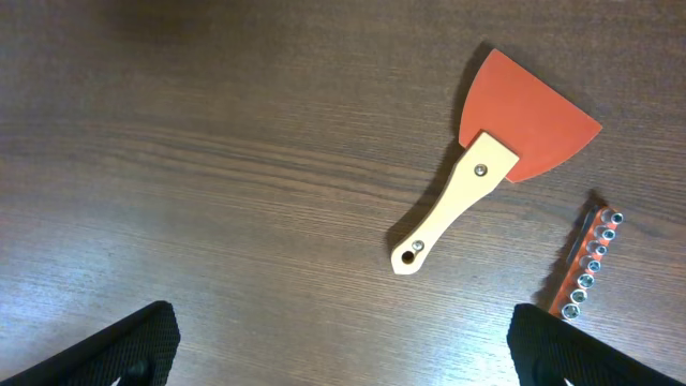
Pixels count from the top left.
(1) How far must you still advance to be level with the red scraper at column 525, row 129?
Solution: 7.3in in the pointing direction.
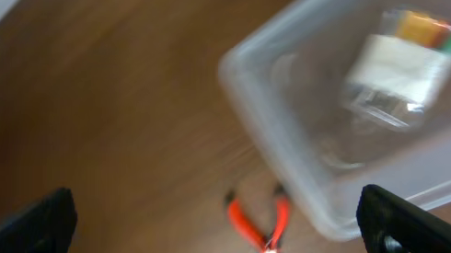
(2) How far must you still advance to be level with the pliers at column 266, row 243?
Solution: 7.0in in the pointing direction.
